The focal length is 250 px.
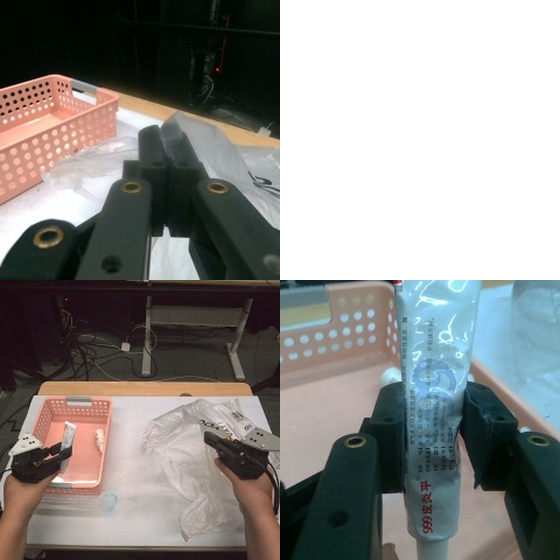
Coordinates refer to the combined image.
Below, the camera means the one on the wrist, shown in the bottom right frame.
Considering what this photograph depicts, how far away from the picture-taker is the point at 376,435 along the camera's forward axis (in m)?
0.080

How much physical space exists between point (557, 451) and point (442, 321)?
0.053 m

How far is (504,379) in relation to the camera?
314mm

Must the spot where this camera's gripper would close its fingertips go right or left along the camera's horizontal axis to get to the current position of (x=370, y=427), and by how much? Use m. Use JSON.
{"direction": "left", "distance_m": 0.020}

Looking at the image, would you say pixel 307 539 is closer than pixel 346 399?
Yes

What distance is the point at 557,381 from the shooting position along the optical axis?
32.4 cm

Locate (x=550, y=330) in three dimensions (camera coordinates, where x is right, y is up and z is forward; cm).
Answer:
(21.0, 14.4, 40.7)

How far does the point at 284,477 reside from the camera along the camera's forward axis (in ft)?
0.651

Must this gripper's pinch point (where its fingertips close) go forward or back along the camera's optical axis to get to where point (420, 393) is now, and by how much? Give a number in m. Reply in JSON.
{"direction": "back", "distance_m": 0.019}

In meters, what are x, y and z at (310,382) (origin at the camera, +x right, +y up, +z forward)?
(-0.117, 0.041, 0.271)

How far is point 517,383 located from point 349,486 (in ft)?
0.966

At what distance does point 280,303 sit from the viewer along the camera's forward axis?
9.05 inches

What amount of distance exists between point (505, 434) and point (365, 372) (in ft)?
0.781

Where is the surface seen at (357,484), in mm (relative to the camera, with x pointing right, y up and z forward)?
(-15, -15, 60)

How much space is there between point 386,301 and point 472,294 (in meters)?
0.214

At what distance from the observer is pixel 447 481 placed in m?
0.096

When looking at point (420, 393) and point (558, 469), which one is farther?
point (420, 393)

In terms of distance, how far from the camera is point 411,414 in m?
0.092

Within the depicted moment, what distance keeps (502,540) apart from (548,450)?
142mm

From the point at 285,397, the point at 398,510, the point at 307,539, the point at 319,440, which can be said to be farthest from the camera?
the point at 285,397

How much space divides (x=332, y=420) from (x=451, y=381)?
0.181m

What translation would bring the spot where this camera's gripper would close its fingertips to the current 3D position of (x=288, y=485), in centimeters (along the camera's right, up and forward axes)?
(-10.6, -5.6, 8.7)

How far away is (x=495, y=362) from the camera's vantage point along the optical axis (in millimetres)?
337

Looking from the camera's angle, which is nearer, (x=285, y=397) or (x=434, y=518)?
(x=434, y=518)

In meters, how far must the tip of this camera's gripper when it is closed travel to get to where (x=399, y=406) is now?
0.024

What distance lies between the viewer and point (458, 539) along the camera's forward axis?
0.603 ft

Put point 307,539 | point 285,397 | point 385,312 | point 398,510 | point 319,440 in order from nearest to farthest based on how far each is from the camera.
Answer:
point 307,539
point 398,510
point 319,440
point 285,397
point 385,312
